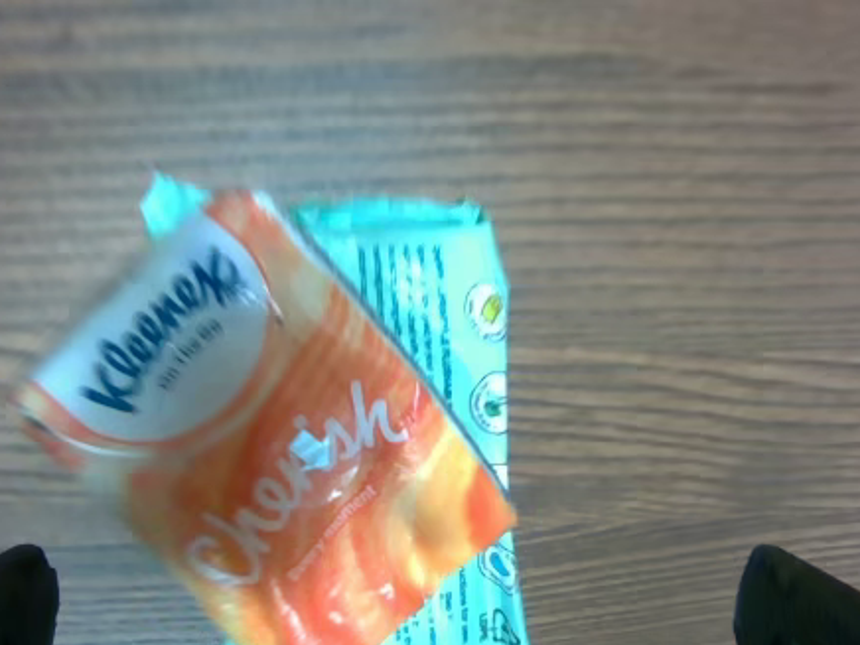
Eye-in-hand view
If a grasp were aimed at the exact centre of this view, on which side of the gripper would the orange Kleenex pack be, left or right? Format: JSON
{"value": "left"}
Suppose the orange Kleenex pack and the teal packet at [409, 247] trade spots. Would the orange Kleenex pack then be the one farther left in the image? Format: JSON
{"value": "no"}
